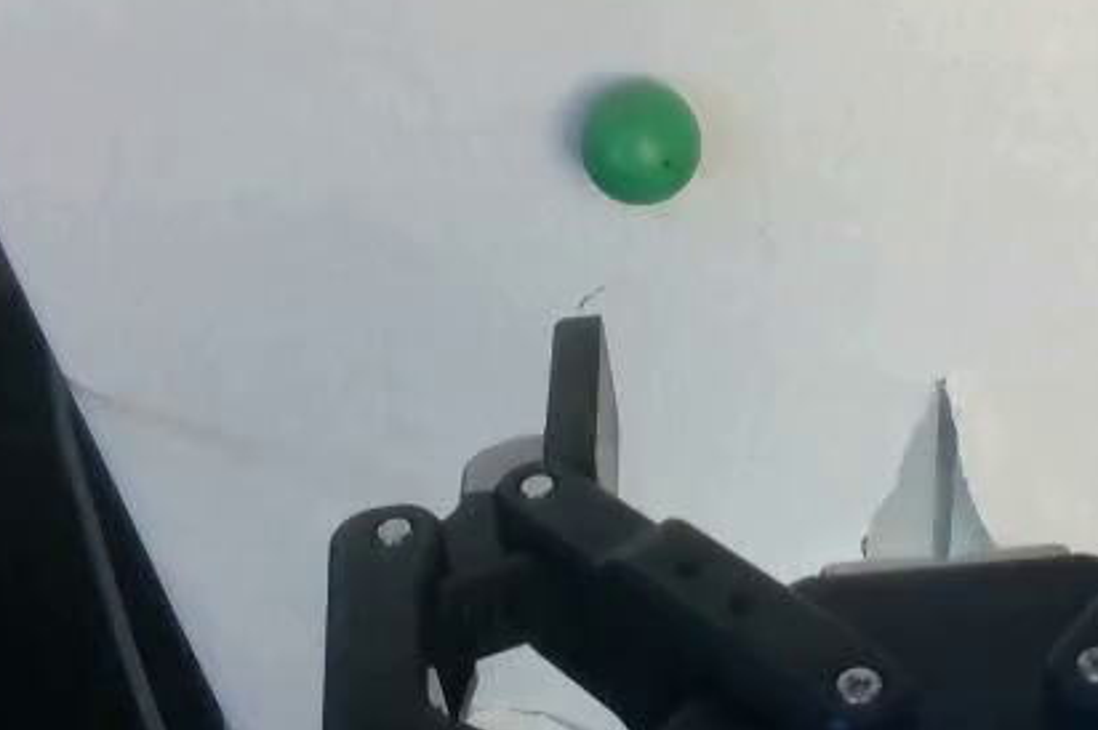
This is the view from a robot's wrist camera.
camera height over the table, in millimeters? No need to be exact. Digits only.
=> 525
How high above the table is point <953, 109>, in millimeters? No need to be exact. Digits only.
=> 0
